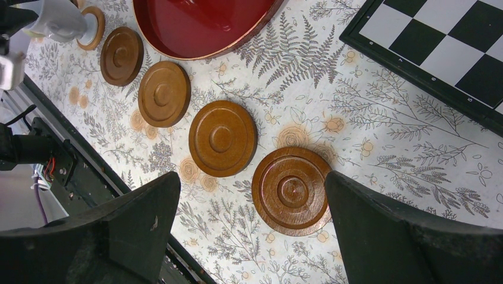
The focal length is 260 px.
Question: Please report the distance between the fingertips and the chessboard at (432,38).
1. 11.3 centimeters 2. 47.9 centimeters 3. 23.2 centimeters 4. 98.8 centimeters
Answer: 3

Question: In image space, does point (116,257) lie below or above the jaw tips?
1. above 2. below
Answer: 2

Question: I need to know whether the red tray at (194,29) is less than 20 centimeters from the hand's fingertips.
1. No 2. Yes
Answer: 1

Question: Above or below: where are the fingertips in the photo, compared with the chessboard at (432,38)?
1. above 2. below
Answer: 2

